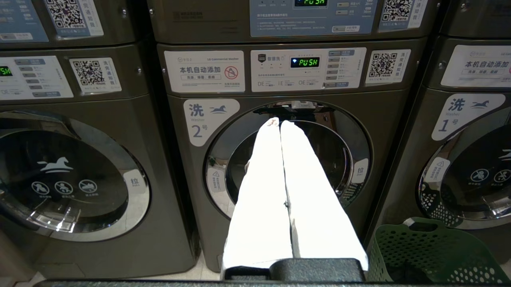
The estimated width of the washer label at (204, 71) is 10.0cm.
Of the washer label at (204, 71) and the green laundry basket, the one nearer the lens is the washer label.
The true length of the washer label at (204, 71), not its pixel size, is 18.8cm.
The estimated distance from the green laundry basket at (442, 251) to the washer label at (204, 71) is 113.2cm.
